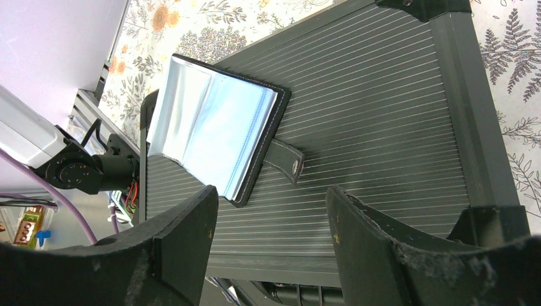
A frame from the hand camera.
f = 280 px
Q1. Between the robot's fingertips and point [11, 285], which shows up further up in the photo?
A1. the robot's fingertips

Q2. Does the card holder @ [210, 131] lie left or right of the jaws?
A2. left

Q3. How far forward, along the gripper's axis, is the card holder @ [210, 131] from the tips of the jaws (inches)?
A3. 3.6

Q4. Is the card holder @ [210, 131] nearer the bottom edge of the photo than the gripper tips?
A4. no

